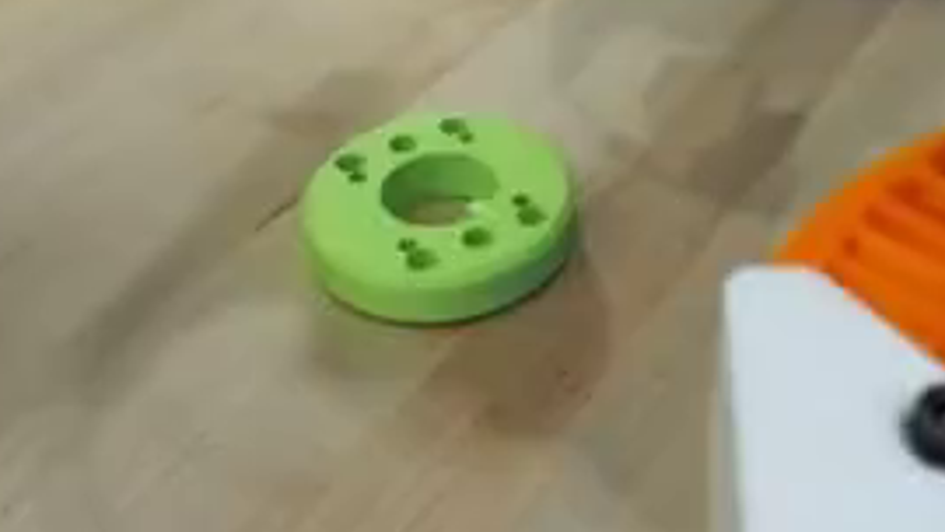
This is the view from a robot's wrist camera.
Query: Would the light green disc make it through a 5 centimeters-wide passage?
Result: No
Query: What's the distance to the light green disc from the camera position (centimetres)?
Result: 43.8
